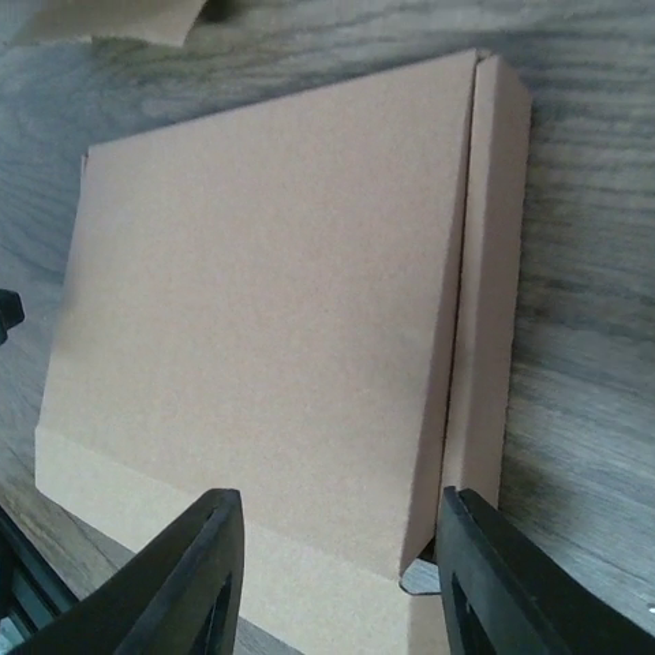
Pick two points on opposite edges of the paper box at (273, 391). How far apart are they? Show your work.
Actual span: about 15.8 cm
Edges: (254, 620), (299, 94)
Span in the image = sqrt((299 - 254)^2 + (620 - 94)^2) = 528 px
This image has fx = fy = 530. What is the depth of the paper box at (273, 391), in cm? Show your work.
Distance from the camera = focal length * actual span / span in the image = 530 * 15.8 / 528 = 15.9 cm
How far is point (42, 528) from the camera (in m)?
0.35
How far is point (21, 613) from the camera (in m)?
0.37
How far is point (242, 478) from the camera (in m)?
0.16
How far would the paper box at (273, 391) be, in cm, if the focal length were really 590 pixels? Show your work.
Distance from the camera = focal length * actual span / span in the image = 590 * 15.8 / 528 = 17.7 cm
